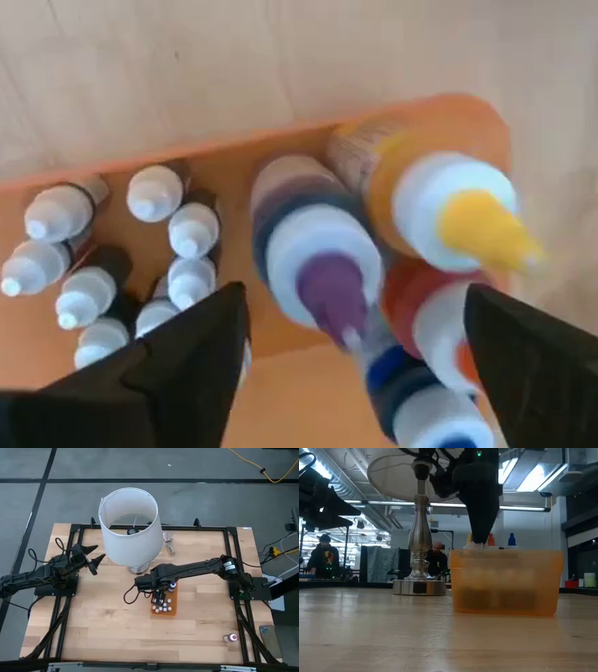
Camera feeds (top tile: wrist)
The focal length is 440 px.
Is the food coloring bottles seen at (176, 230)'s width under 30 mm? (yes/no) yes
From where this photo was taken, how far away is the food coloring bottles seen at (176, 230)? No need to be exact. 150 mm
